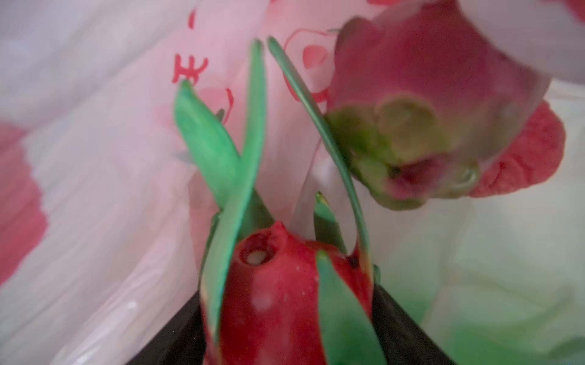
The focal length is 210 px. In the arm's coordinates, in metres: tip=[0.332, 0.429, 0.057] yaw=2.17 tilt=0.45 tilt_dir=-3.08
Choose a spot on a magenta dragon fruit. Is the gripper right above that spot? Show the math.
Magenta dragon fruit: at (275, 300)
Spot straight below the gripper: (289, 296)
Gap right in the picture ≈ -0.011 m
Gap up in the picture ≈ 0.015 m
Picture right, in the arm's axes = (cos(yaw), sin(yaw)) = (cos(2.17), sin(2.17)) = (-0.564, 0.826)
Picture up, in the arm's axes = (-sin(yaw), cos(yaw)) = (-0.826, -0.564)
Move = gap right * picture right + gap up * picture up = -0.011 * (-0.564, 0.826) + 0.015 * (-0.826, -0.564) = (-0.006, -0.018) m
Target = tip + move = (0.332, 0.429) + (-0.006, -0.018) = (0.326, 0.411) m
Length of the move = sqrt((-0.006)^2 + (-0.018)^2) = 0.019 m
Lined up (within 0.02 m)? 0.019 < 0.02, so yes
